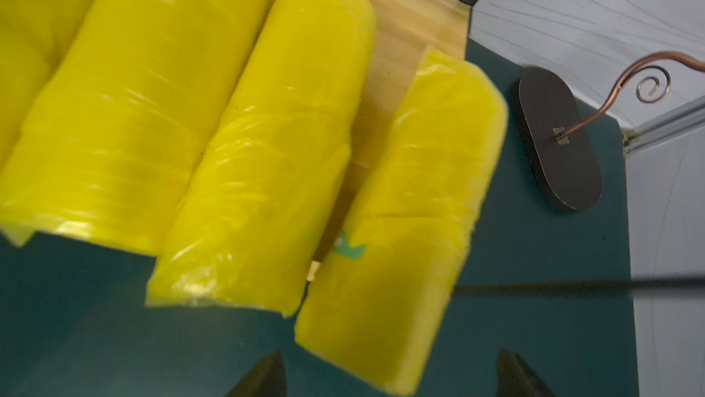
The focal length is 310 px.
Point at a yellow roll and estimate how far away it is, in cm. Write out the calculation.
Location: (258, 204)
Endpoints: (218, 130), (342, 176)
Apparent size = √((342 − 218)² + (176 − 130)²) = 132 px
True size ≈ 5.2 cm
Distance from the camera = focal length × true size / apparent size = 310 × 5.2 / 132 = 12.2 cm
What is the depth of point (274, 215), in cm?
11.6
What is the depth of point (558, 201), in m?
0.453
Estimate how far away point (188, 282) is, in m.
0.105
